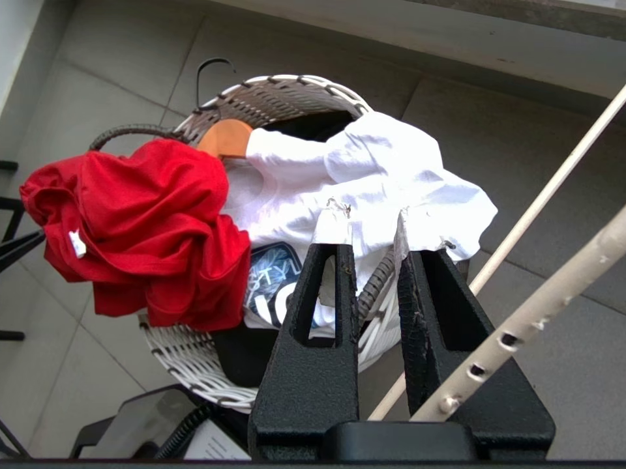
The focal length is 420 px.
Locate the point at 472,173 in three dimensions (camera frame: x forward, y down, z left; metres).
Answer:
(0.659, -0.097, -0.254)

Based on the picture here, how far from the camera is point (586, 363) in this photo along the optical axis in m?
0.55

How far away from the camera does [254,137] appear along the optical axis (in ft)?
1.44

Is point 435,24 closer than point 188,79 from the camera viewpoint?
Yes

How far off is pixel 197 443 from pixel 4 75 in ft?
4.30

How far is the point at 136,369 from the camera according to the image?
1.00 metres

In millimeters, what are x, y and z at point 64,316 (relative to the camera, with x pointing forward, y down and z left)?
(1169, 220, 663)

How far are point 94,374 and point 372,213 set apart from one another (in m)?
1.03

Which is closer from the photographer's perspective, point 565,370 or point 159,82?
point 565,370

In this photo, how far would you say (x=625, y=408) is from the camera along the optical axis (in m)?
0.52

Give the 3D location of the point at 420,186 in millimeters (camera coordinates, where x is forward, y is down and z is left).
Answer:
(320, -37, -83)

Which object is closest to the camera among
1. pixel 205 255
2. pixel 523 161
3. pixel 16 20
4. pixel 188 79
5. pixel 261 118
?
pixel 205 255

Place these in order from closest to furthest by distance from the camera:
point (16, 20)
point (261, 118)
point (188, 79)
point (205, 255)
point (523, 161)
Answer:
point (205, 255)
point (261, 118)
point (523, 161)
point (188, 79)
point (16, 20)

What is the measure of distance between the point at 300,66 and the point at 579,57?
20.92 inches

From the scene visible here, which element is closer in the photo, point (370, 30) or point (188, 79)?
point (370, 30)

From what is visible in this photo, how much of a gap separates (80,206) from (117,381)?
776 millimetres

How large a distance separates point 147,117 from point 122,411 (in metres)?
0.72

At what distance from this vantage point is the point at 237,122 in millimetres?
464

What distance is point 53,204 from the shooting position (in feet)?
1.39

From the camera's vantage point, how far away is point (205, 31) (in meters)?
1.01

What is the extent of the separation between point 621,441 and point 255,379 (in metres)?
0.47

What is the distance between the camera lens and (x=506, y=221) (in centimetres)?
62.6

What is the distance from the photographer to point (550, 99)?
23.08 inches
